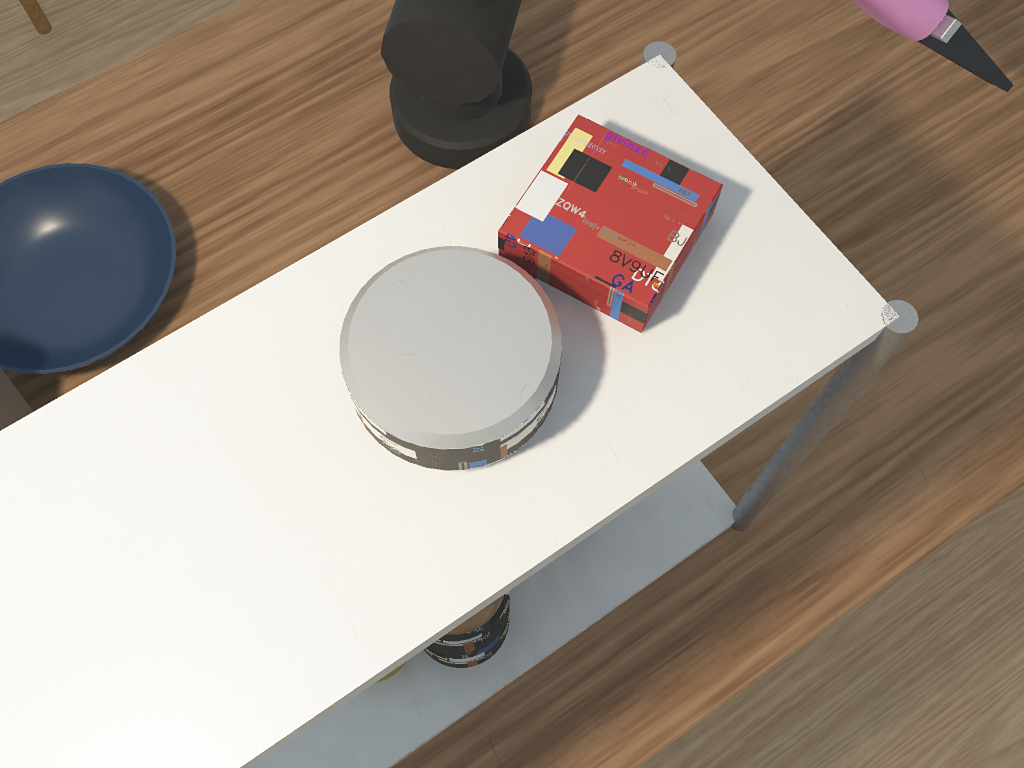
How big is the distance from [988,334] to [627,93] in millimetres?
453

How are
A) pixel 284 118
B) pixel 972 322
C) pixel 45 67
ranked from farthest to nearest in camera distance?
pixel 45 67
pixel 284 118
pixel 972 322

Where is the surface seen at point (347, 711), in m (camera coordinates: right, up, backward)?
(-0.106, -0.212, -0.680)

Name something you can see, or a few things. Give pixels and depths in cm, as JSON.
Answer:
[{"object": "can", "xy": [451, 357], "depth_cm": 39.5}]

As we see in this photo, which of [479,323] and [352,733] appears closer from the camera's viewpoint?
[479,323]

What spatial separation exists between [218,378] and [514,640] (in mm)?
341

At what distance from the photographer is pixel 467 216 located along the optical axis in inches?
18.07

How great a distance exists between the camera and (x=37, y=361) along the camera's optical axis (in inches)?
30.17

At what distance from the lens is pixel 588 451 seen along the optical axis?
1.372 ft

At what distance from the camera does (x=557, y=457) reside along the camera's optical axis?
0.417 meters

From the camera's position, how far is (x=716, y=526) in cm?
72.8

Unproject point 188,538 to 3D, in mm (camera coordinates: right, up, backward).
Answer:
(-124, -59, -404)

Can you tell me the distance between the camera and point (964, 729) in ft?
5.092

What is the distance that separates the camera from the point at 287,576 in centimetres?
39.8

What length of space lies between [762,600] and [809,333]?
0.335 m

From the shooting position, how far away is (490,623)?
0.584m

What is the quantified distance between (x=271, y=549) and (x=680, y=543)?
38.5 centimetres

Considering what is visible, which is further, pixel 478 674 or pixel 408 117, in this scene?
pixel 408 117
